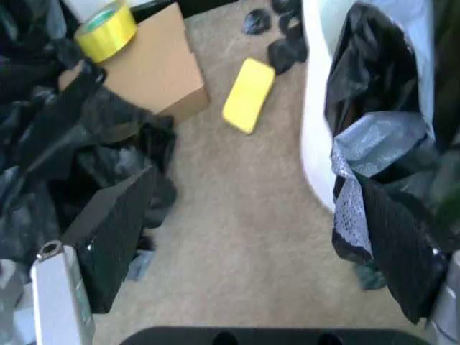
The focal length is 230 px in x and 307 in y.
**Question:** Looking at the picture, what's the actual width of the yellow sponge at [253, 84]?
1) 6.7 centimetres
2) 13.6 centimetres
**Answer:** 1) 6.7 centimetres

